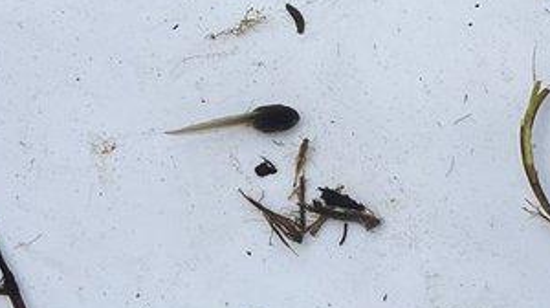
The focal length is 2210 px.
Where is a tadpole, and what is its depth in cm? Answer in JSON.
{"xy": [248, 120], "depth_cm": 56.9}
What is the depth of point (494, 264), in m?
0.560
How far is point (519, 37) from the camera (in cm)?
58.6
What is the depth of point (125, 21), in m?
0.574
